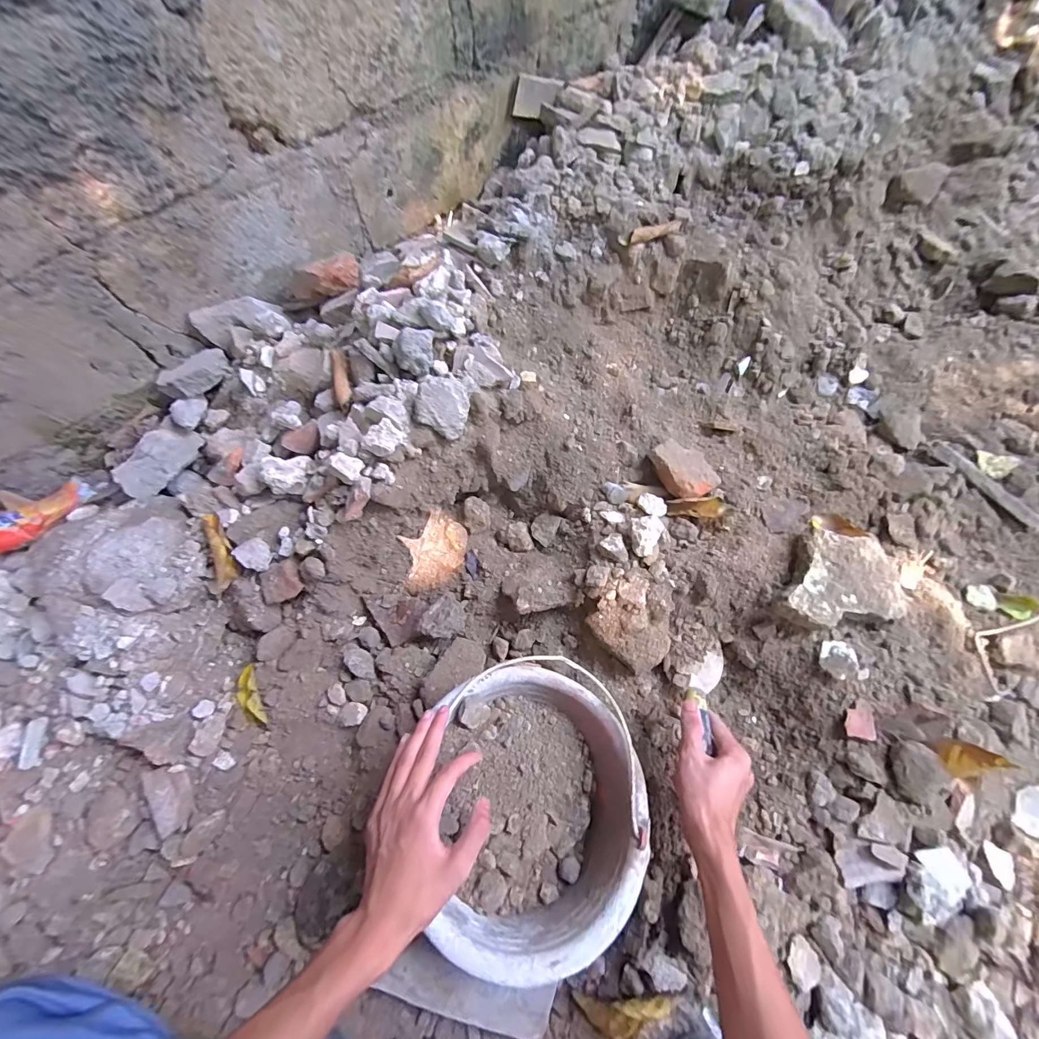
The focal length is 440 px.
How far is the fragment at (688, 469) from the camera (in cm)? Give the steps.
Edge pixels: (662, 442), (703, 497)
True span: about 10.3 cm
Span in pixels = sqrt((703 - 662)^2 + (497 - 442)^2) = 69 px
Distance from the camera = focal length * true span / span in pixels = 440 * 10.3 / 69 = 65.7 cm
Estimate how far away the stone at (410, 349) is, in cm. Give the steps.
Edge pixels: (412, 327), (412, 377)
True span: about 6.2 cm
Span in pixels = 377 - 327 = 50 px
Distance from the camera = focal length * true span / span in pixels = 440 * 6.2 / 50 = 54.6 cm
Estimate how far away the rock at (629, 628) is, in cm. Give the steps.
Edge pixels: (635, 567), (636, 675)
True span: about 14.2 cm
Span in pixels = sqrt((636 - 635)^2 + (675 - 567)^2) = 108 px
Distance from the camera = focal length * true span / span in pixels = 440 * 14.2 / 108 = 57.9 cm
